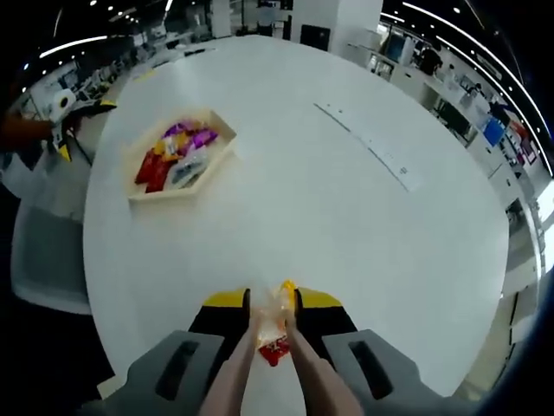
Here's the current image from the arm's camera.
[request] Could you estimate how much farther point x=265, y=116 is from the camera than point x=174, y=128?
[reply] Depth difference is 5.6 cm.
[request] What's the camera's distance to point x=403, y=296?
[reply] About 18.2 cm.
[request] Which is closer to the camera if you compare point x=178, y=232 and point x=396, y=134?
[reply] Point x=178, y=232.
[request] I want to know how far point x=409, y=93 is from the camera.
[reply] Roughly 132.8 cm.
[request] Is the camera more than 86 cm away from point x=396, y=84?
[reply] yep
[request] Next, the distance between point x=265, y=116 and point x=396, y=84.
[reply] Just about 216.2 cm.
